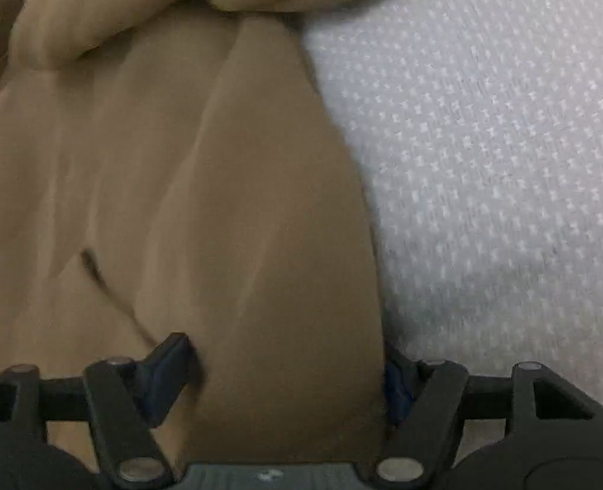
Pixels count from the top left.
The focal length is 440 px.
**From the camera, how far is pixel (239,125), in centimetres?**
14.5 centimetres

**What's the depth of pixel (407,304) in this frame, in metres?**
0.134 metres

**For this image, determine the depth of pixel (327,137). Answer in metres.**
0.140 metres

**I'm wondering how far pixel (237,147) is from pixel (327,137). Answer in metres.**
0.030 metres

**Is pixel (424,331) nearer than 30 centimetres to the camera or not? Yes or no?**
yes

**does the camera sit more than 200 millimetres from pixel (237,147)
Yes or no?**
no

